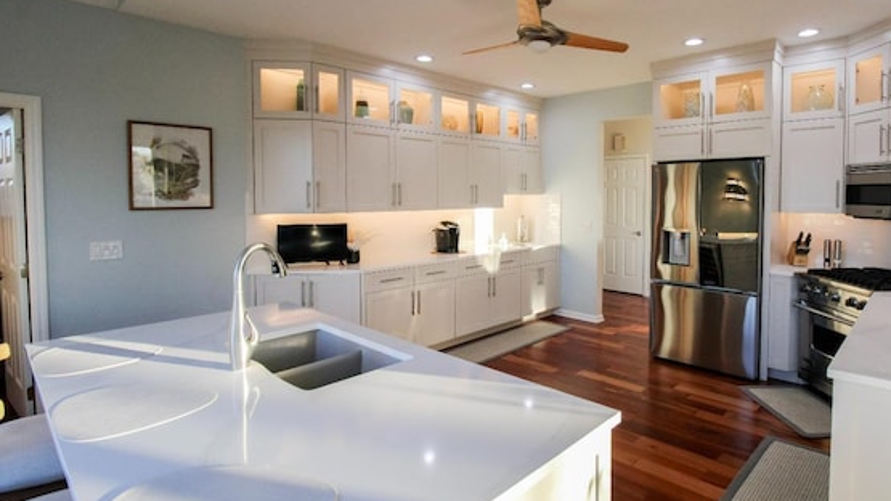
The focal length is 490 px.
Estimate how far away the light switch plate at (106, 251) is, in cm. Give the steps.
Opposite edges: (89, 251), (123, 249)
Real size: about 21.4 cm
Size in the image = sqrt((123 - 89)^2 + (251 - 249)^2) = 34 px
Depth = focal length * real size / size in the image = 490 * 21.4 / 34 = 308.4 cm
